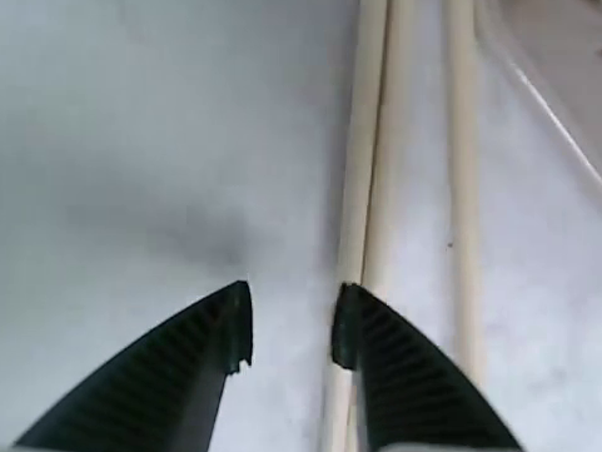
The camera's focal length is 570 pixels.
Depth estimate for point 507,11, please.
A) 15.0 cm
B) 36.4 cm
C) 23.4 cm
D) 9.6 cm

A) 15.0 cm

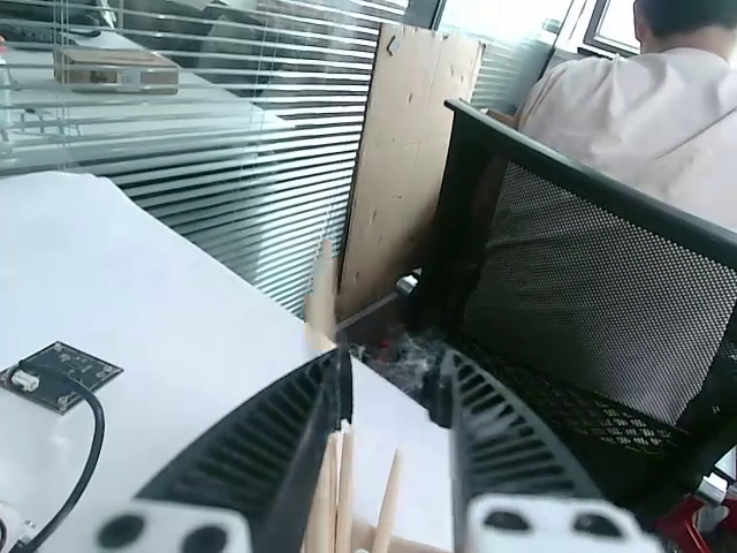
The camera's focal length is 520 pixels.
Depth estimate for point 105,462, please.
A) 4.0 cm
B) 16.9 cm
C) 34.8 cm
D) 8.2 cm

C) 34.8 cm

